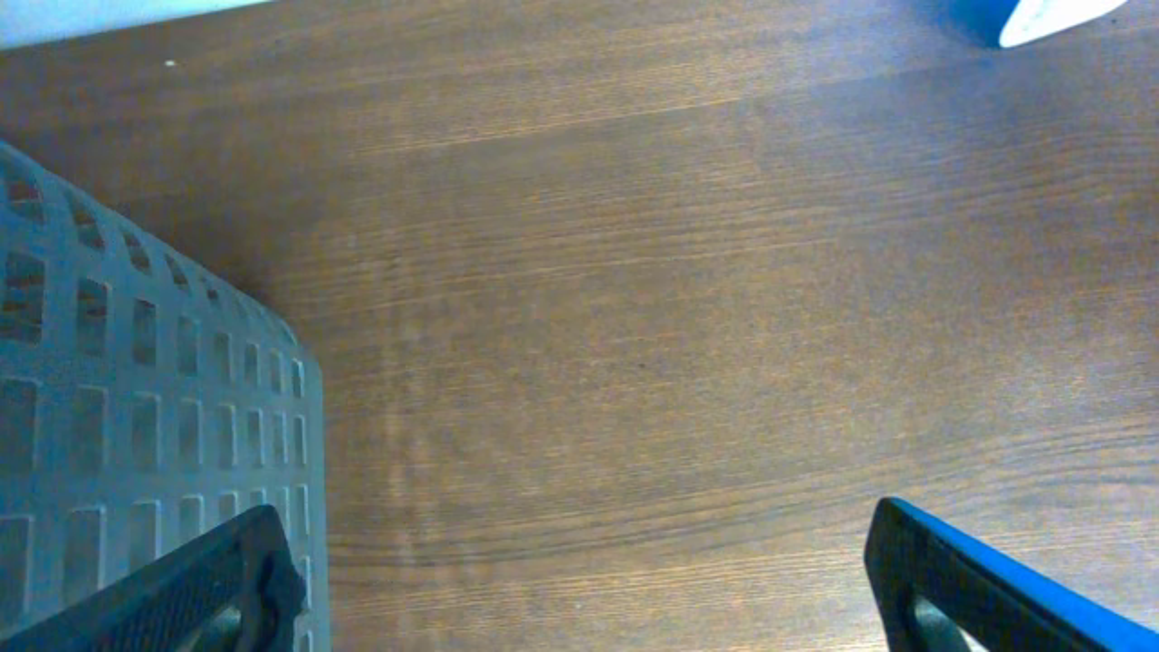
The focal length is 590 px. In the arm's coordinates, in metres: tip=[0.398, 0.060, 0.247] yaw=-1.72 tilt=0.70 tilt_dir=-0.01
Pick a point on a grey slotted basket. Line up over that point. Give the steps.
Grey slotted basket: at (163, 377)
Spot straight below the gripper: (631, 488)
Error right in the picture ≈ -0.167 m
Error up in the picture ≈ 0.043 m
Picture right, in the arm's axes = (cos(yaw), sin(yaw)) = (cos(-1.72), sin(-1.72)) = (-0.149, -0.989)
Picture up, in the arm's axes = (-sin(yaw), cos(yaw)) = (0.989, -0.149)
Move = error right × picture right + error up × picture up = -0.167 × (-0.149, -0.989) + 0.043 × (0.989, -0.149) = (0.067, 0.159) m
Goal = tip + move = (0.398, 0.060) + (0.067, 0.159) = (0.465, 0.219) m
Distance to move = √(0.067² + 0.159²) = 0.173 m
Lined up already (within 0.02 m)? 0.173 ≥ 0.02, so no
